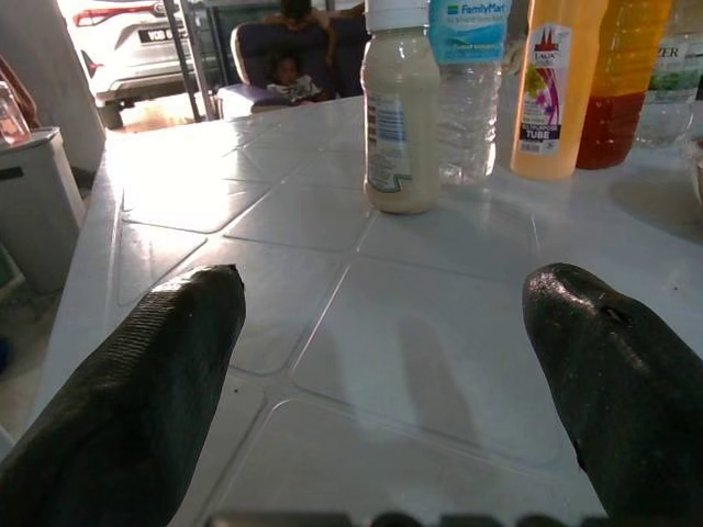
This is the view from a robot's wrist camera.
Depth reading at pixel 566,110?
Around 13.7 in
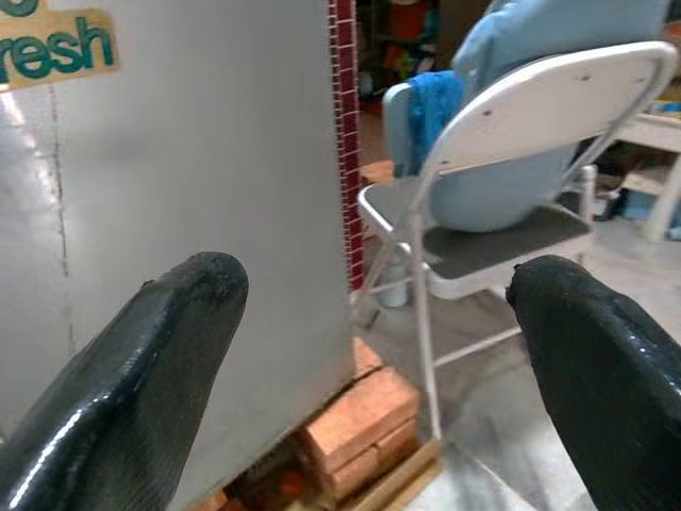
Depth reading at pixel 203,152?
Around 16.6 in
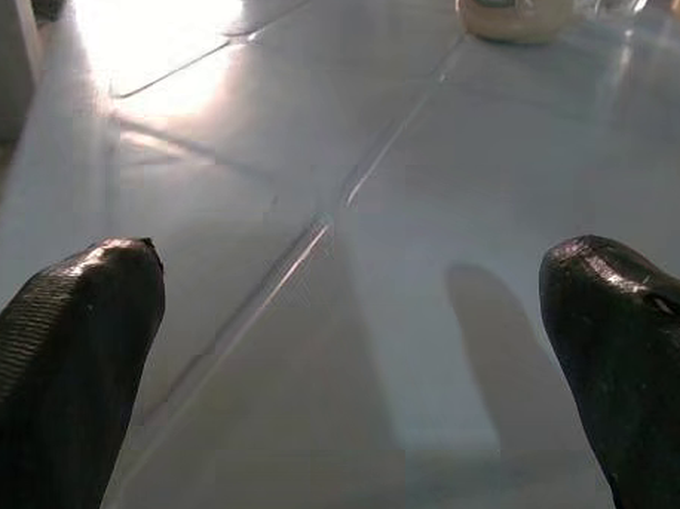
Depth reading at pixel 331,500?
Around 4.1 in
